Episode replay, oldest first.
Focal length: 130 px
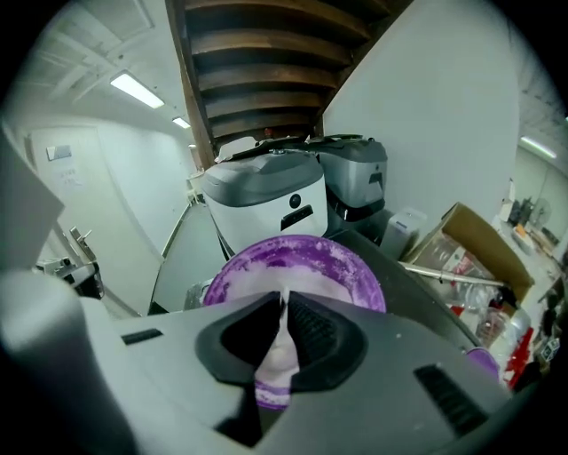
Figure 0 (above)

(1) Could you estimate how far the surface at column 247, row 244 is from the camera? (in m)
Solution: 0.477 m
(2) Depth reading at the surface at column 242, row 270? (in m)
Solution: 0.161 m
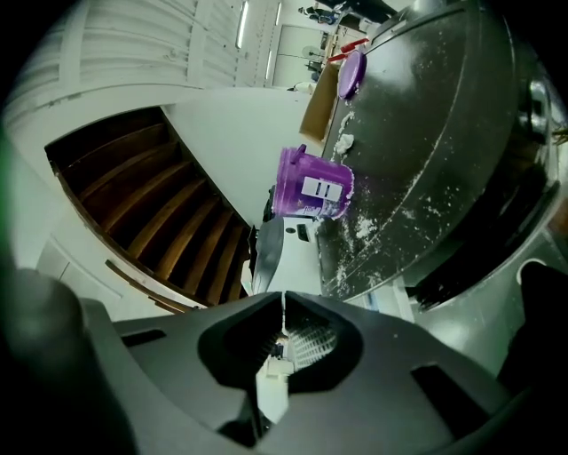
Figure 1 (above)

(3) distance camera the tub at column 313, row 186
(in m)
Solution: 0.256 m
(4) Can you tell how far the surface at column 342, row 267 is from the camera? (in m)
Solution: 0.259 m
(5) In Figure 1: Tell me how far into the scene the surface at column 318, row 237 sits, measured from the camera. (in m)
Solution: 0.439 m
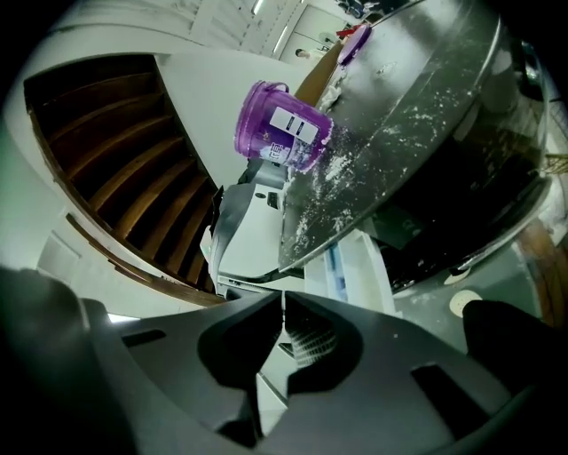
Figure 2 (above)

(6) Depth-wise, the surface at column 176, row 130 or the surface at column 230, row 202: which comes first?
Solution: the surface at column 230, row 202
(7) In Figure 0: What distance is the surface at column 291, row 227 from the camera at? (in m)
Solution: 0.503 m
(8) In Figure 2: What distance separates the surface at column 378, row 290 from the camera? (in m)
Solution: 0.113 m
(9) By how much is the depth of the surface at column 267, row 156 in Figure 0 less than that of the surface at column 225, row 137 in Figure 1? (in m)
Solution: 0.779 m
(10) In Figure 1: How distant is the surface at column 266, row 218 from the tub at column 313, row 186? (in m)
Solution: 0.997 m
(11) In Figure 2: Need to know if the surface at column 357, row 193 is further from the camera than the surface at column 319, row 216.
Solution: no
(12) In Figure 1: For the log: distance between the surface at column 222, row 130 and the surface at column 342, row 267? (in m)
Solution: 1.562 m
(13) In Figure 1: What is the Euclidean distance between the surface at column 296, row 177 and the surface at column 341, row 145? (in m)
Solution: 0.184 m
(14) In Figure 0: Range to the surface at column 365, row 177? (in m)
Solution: 0.728 m
